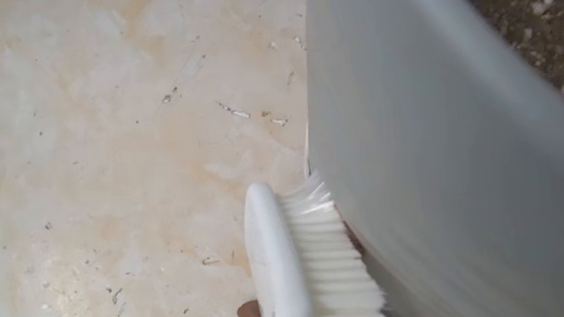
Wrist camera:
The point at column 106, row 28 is 0.0 cm above the floor.
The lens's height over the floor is 22.0 cm.
